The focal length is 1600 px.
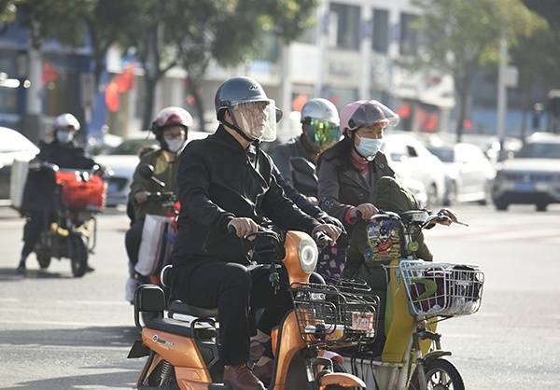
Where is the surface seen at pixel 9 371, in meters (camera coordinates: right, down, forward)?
(-1.71, 1.12, 10.12)

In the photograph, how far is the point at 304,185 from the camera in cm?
1109

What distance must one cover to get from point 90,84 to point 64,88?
14.1m

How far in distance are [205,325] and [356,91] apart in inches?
2551

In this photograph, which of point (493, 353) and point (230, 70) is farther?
point (230, 70)

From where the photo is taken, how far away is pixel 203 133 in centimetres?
2795

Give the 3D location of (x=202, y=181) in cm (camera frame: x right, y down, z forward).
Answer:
(-37, -6, 758)

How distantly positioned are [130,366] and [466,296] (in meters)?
3.61

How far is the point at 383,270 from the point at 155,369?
1.38 meters

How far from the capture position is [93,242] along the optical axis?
18.2m

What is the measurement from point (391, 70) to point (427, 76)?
1.71 m

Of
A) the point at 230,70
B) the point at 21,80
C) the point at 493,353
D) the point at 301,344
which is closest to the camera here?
the point at 301,344

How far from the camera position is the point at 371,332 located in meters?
7.10

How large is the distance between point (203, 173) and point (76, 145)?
33.7 ft

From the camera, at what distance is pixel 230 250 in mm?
7602

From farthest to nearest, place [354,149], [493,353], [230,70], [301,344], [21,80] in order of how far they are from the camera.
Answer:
[230,70]
[21,80]
[493,353]
[354,149]
[301,344]

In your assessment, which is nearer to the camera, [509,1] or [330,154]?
[330,154]

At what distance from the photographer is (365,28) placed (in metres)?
71.4

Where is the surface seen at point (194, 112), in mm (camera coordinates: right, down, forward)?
(-3258, -3151, 61031)

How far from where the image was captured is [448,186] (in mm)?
35375

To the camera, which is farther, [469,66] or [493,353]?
[469,66]

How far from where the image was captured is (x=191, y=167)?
25.0ft

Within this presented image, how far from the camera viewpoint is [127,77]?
5409 cm
